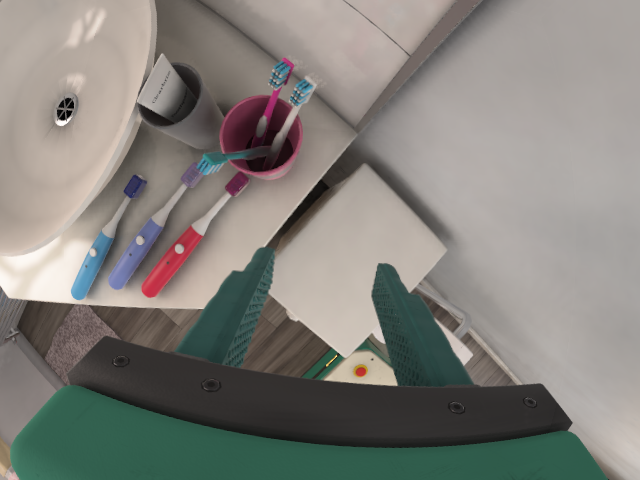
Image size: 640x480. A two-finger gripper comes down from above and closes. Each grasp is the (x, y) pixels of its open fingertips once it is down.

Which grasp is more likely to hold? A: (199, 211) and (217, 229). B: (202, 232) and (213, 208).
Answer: A

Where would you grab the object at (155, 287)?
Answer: [[182, 224], [206, 248]]

